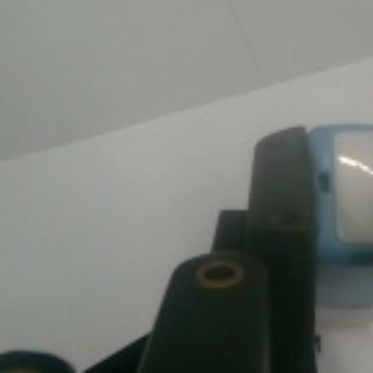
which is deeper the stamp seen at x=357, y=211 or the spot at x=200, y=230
spot at x=200, y=230
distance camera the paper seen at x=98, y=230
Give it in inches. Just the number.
5.7
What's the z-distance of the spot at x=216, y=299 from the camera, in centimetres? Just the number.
6.7
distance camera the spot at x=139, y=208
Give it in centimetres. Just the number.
14.6
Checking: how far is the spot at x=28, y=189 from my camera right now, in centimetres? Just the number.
15.2
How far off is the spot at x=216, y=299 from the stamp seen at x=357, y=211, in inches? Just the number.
1.2
